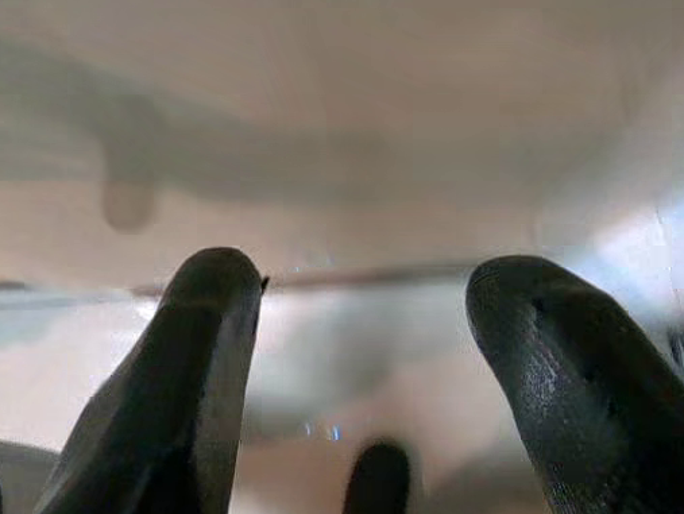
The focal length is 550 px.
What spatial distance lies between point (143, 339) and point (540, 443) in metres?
0.058

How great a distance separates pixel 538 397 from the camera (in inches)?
3.13

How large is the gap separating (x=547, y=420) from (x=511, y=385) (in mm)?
11

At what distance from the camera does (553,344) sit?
0.073m

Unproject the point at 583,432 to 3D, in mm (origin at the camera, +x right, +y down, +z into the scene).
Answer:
(30, 22, 70)

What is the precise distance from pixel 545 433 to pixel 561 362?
0.044 ft

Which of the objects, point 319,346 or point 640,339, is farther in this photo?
point 319,346

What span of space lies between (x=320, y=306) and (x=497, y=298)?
0.596 metres

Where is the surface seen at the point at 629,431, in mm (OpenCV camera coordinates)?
(32, 19, 63)

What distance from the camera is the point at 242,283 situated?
9.1 cm

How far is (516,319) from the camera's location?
3.23 inches

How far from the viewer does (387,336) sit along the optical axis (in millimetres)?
670

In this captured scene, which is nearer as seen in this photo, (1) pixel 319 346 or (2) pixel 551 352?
(2) pixel 551 352

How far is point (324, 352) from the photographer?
26.58 inches

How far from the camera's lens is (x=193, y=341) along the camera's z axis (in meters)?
0.069

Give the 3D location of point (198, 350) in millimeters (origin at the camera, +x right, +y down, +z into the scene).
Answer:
(-18, 12, 68)

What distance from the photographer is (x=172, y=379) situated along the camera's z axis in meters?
0.064

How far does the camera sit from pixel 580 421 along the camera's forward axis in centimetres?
7.0

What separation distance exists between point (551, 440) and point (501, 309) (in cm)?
2.0
